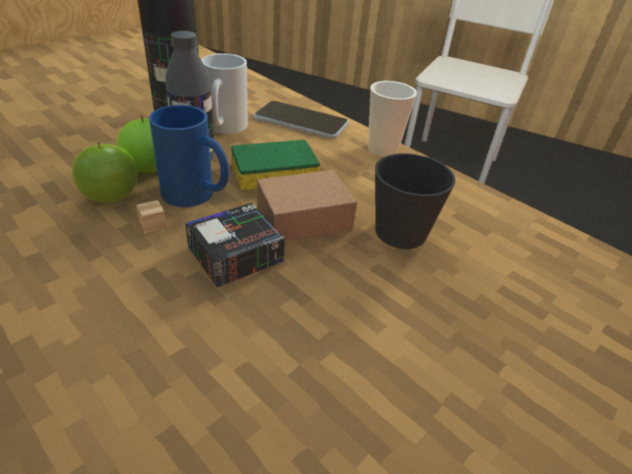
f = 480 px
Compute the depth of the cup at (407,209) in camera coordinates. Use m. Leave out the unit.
0.516
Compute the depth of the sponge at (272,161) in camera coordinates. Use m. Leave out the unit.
0.637
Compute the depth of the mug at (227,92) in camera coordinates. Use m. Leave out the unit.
0.712
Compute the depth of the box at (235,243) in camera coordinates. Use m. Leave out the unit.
0.493
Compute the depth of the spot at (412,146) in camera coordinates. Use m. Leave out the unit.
2.579
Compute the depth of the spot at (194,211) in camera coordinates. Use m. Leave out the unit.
0.590
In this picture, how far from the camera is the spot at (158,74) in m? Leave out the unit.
0.683
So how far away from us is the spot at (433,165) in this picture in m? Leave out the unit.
0.562
